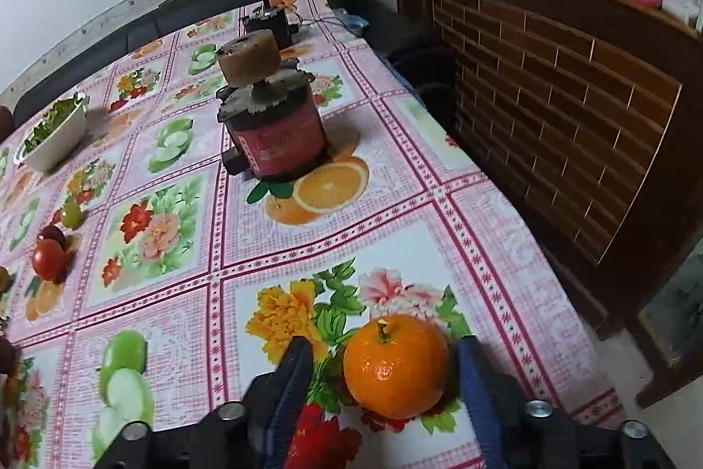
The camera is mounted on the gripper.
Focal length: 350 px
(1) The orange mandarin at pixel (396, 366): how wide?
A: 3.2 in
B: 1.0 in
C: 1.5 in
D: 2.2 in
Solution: C
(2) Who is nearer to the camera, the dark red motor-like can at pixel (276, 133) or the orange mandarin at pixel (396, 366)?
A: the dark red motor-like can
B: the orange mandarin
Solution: B
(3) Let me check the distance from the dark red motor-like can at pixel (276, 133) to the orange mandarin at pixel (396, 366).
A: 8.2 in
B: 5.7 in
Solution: B
